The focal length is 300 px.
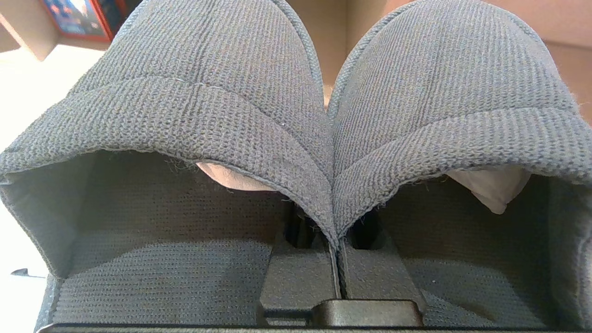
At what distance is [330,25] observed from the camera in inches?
31.68

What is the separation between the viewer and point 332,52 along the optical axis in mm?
797
